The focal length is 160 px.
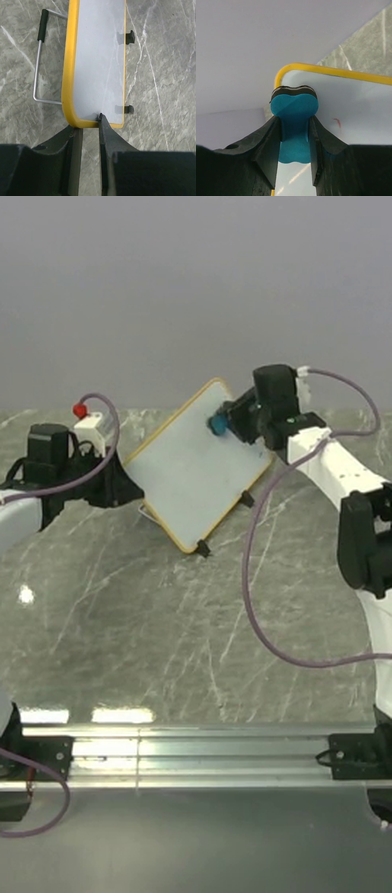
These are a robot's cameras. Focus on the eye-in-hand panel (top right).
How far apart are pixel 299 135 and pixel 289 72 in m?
0.055

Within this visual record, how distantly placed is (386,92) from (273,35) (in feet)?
0.565

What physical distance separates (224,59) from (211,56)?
2.2 cm

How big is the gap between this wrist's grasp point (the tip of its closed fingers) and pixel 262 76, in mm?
264

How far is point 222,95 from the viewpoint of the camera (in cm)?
48.3

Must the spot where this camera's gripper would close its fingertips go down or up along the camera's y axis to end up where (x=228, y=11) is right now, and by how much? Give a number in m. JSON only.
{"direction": "up", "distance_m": 0.114}

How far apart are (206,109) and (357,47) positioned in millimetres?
576

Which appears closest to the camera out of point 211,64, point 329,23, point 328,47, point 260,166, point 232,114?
point 260,166

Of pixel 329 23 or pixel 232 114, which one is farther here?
pixel 232 114

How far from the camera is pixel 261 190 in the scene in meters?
0.079

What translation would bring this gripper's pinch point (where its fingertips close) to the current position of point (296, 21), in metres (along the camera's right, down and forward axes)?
(0.002, -0.122, 0.068)

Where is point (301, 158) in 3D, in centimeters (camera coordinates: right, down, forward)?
(0.7, 5.5, 14.5)

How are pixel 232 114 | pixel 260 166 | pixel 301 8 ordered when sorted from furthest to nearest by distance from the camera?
pixel 232 114
pixel 301 8
pixel 260 166

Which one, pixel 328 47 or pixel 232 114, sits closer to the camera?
pixel 328 47

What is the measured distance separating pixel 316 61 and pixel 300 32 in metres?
0.124

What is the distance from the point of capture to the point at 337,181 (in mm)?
40

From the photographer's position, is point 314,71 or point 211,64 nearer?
point 314,71

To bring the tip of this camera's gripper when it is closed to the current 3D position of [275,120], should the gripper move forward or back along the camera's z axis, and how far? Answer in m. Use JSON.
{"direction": "back", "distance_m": 0.026}

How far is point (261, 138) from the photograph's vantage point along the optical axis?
0.089 metres

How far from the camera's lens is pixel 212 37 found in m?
0.217

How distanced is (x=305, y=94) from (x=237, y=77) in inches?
11.14

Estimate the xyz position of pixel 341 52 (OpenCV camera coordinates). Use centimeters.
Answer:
(8.8, -8.4, 29.4)

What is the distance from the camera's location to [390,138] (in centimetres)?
16.3

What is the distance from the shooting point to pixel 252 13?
0.189m

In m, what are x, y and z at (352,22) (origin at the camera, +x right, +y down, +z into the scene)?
(0.089, -0.116, 0.241)

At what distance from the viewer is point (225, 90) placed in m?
0.442

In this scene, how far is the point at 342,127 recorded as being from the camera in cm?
16.1
